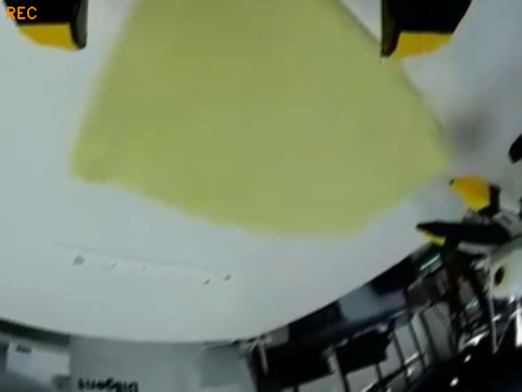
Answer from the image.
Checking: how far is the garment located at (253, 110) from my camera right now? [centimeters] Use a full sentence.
The distance from the camera to the garment located at (253, 110) comes out to 19.2 cm.
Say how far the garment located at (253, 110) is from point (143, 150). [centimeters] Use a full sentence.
The vector from the garment located at (253, 110) to point (143, 150) has a length of 8.8 cm.
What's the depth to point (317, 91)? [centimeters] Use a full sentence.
The distance from the camera to point (317, 91) comes out to 19.3 cm.
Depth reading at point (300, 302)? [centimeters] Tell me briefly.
Point (300, 302) has a depth from the camera of 71.1 cm.
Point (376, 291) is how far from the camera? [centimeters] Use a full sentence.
The estimated depth of point (376, 291) from the camera is 229.3 cm.
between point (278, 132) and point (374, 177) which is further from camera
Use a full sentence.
Of point (278, 132) and point (374, 177), the one farther from the camera is point (374, 177).
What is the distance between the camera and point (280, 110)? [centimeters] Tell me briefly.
The range from the camera to point (280, 110) is 19.8 cm.
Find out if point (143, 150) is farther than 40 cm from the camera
no
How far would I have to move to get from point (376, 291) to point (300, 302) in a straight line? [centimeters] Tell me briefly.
The distance separating point (376, 291) and point (300, 302) is roughly 193.4 cm.
